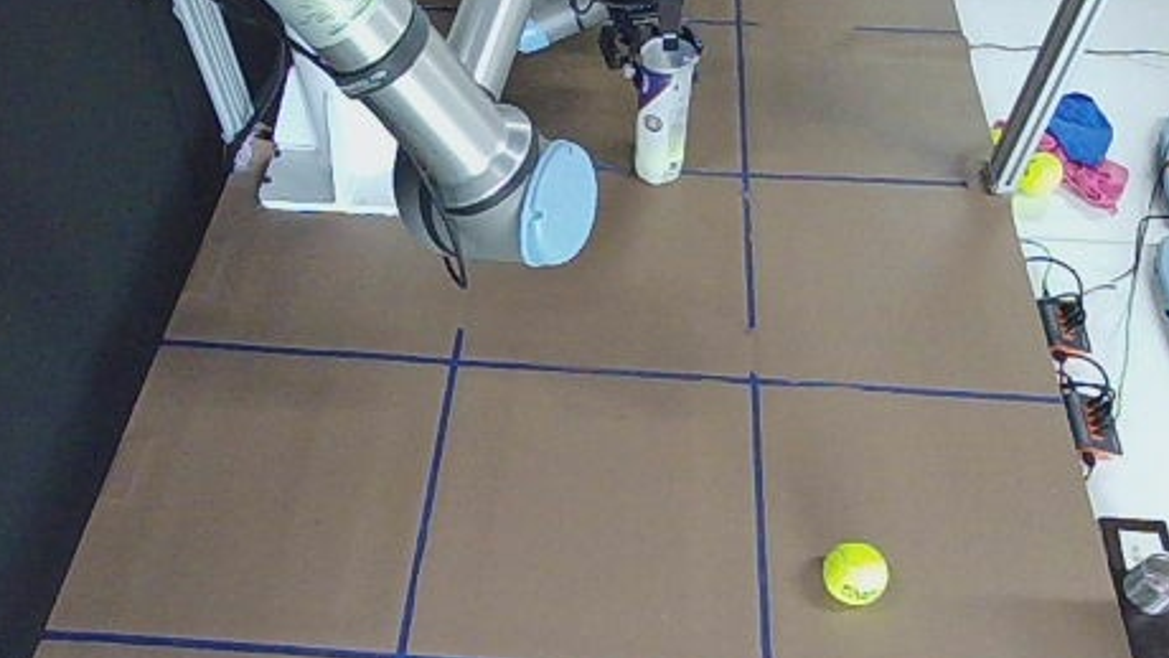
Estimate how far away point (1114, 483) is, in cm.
126.1
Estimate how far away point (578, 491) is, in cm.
113.8
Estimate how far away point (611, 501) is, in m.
1.129
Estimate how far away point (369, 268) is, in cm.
134.7
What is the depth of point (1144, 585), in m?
1.080
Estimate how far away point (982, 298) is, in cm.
131.7
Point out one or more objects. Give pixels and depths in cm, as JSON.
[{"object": "white tennis ball can", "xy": [664, 67], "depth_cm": 132.2}, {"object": "Wilson tennis ball", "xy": [855, 572], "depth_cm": 101.9}, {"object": "small metal cup", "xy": [1155, 583], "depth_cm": 107.9}, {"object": "spare tennis ball on desk", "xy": [1043, 174], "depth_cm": 154.5}, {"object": "blue cloth", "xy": [1078, 123], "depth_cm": 167.1}, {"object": "pink cloth", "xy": [1104, 184], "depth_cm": 157.3}]
